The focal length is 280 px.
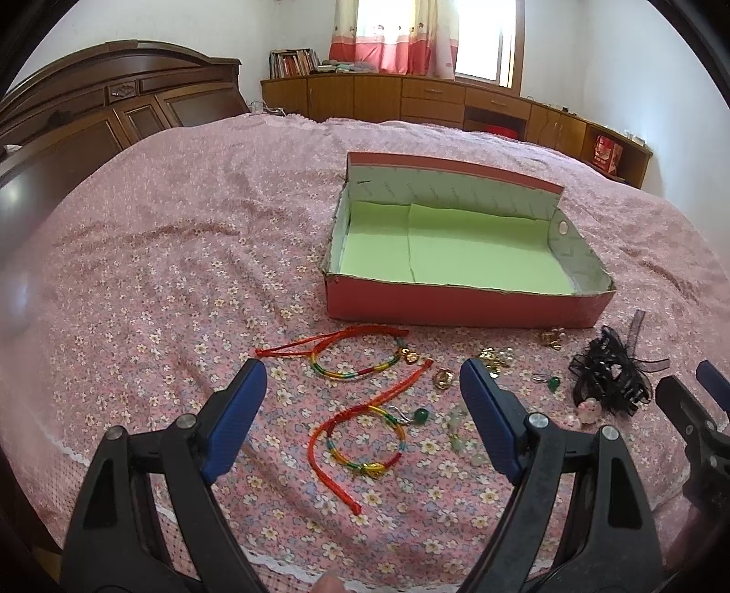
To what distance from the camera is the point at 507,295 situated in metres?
0.183

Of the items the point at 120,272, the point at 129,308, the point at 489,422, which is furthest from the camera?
the point at 120,272

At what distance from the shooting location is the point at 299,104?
1.871 meters

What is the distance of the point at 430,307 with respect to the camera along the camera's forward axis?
201 mm

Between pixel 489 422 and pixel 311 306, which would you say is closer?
pixel 489 422

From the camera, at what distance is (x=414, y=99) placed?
70.46 inches

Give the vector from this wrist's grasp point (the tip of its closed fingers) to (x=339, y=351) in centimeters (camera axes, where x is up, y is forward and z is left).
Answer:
(-0.9, 7.3, 1.6)

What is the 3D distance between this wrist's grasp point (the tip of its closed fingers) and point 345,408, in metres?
0.058

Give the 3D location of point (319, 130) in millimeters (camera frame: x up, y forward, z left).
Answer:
(605, 926, 156)

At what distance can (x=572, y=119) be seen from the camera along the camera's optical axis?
145.6 centimetres

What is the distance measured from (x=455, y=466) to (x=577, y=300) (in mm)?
167

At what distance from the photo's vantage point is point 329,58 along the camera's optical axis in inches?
72.88

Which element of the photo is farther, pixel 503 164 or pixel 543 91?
pixel 543 91

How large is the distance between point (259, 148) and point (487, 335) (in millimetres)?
608

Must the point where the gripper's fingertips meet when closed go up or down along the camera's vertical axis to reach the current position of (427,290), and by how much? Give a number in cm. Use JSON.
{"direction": "up", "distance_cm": 3.5}

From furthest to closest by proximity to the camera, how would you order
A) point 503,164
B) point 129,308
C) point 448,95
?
point 448,95, point 503,164, point 129,308

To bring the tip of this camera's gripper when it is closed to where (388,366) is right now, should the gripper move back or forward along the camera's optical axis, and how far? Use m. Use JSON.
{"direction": "forward", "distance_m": 0.062}

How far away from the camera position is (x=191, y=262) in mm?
268

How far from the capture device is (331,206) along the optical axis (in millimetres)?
373

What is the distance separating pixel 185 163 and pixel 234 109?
1217mm

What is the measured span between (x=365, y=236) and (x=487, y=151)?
1.528ft

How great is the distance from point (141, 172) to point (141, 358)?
0.500m

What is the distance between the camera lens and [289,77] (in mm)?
1722

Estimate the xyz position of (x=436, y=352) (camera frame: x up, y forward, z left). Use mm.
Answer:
(-45, 201, -56)

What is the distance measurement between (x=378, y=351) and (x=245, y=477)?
12.9cm

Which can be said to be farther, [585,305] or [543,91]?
[543,91]

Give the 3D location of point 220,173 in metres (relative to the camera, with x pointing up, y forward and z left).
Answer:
(0.235, 0.474, 0.280)
